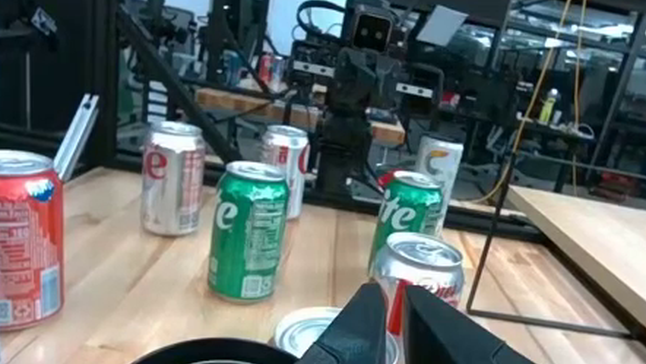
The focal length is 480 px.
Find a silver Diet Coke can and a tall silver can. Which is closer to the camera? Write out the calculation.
Silver Diet Coke can: at (417, 260), depth ≈ 30.1 cm
Tall silver can: at (174, 145), depth ≈ 51.3 cm
Comparison: 30.1 < 51.3
Closer: silver Diet Coke can
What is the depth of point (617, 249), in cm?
33.7
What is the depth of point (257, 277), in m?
0.435
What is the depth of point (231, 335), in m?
0.396
